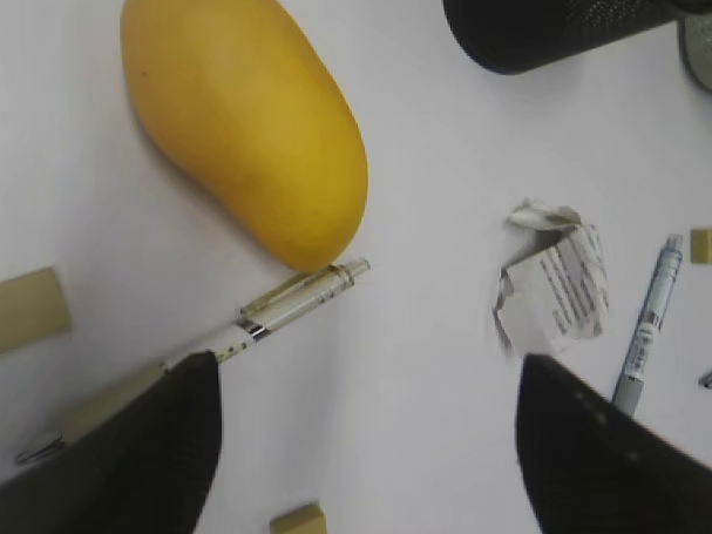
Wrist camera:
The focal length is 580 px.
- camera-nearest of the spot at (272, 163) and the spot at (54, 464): spot at (54, 464)
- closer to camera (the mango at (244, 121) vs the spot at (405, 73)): mango at (244, 121)
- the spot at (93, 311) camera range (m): 0.213
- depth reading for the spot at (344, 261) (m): 0.259
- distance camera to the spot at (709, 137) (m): 0.379
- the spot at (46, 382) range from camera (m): 0.207
